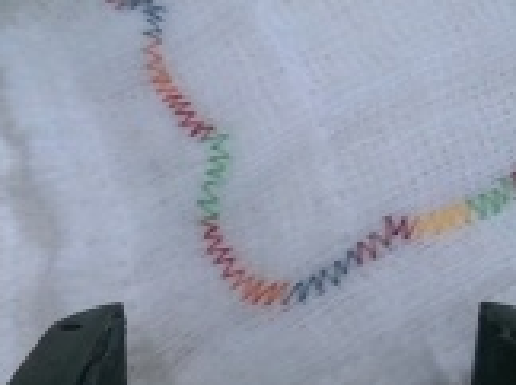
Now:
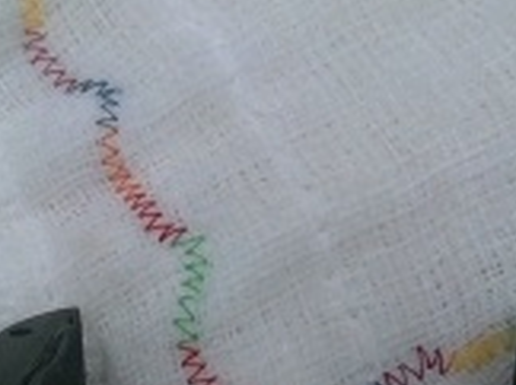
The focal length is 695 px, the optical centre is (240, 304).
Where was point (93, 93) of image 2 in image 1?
[141, 10]
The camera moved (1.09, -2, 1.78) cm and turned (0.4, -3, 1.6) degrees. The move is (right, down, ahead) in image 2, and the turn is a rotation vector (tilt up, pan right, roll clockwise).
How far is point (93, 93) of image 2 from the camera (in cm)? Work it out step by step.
In image 1: (141, 10)
Lens distortion: small
With the camera's turn undone = (141, 10) rotated by (-0.4, 3, -1.6) degrees = (170, 20)
Disparity in x = 170 − 93 = 77 px
Pixels from centre = 170 − 240 = -70 px
Depth = (focal length × move right − pixels from centre × move ahead) ÷ disparity = (695 × 1.09 − (-70) × 1.78) ÷ 77 = (757.55 − (-124.6)) ÷ 77 = 882.15 ÷ 77 = 11.5 cm
